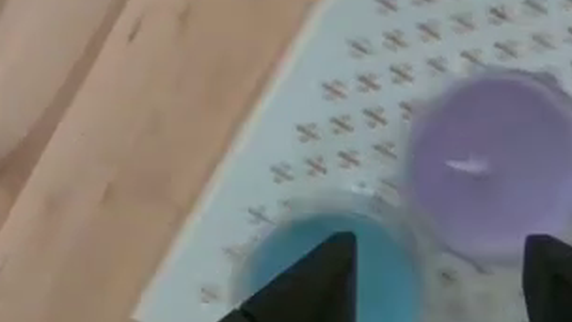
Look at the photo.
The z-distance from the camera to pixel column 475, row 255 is 6.4 inches.
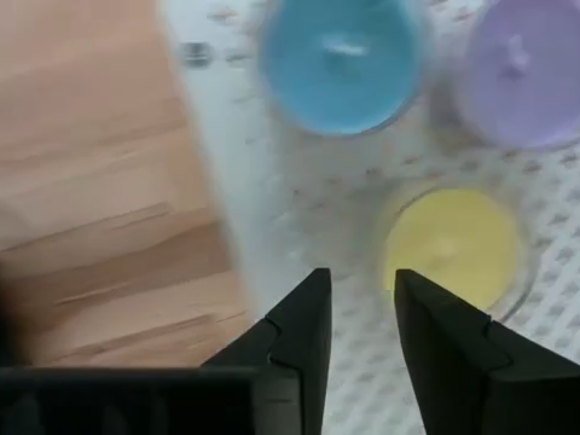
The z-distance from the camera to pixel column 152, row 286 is 13.2 inches.
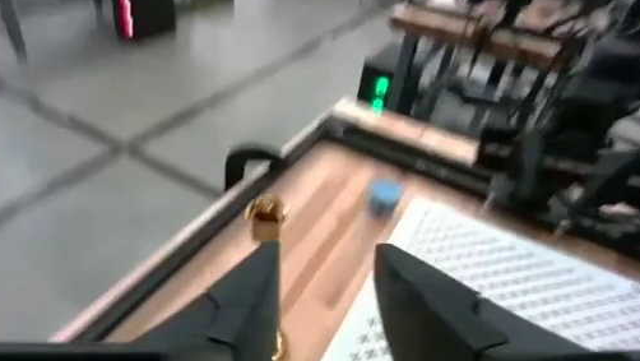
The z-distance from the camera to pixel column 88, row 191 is 72.4 inches.
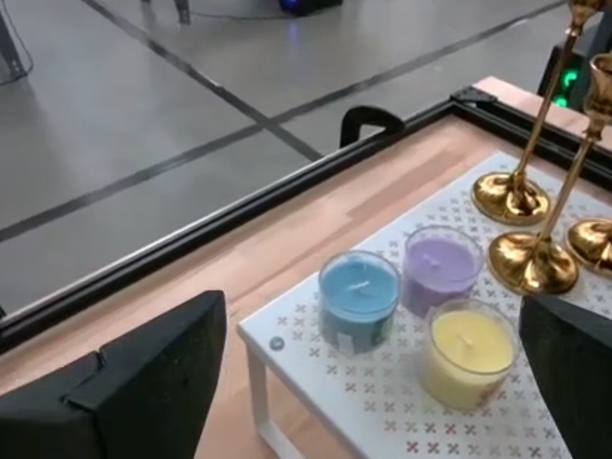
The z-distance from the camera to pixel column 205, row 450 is 16.1 inches.
